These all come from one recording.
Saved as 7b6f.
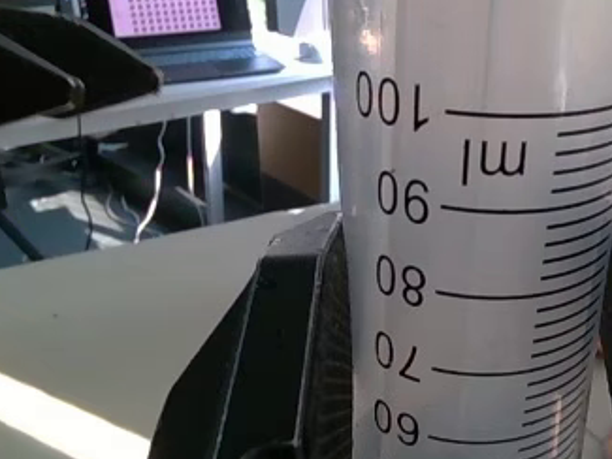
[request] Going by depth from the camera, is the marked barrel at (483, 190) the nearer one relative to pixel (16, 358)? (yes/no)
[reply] yes
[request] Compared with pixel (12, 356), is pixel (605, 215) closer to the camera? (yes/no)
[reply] yes
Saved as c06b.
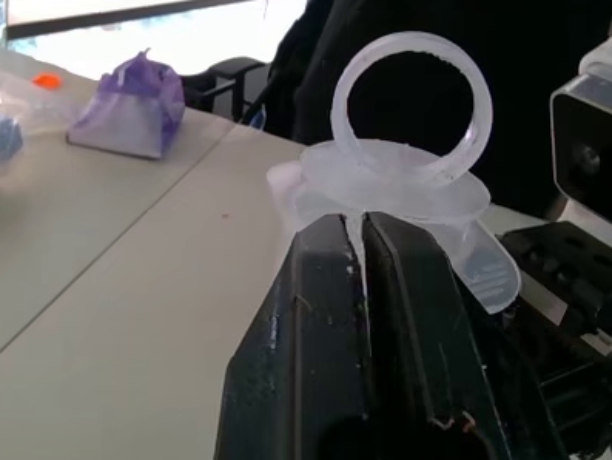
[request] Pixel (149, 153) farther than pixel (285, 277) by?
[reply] 507 millimeters
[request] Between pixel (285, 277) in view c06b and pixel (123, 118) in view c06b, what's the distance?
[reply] 536 millimeters
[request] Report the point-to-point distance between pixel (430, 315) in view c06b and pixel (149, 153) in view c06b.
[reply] 549 millimeters
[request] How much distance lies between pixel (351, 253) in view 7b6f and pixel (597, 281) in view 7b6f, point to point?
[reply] 28 millimeters
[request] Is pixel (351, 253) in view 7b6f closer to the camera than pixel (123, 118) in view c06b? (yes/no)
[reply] yes
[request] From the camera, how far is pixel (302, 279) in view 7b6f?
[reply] 75 millimeters
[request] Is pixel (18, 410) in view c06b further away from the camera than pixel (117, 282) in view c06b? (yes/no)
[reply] no
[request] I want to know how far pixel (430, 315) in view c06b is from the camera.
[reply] 69 millimeters
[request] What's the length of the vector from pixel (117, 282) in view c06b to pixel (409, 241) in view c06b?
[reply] 381 millimeters
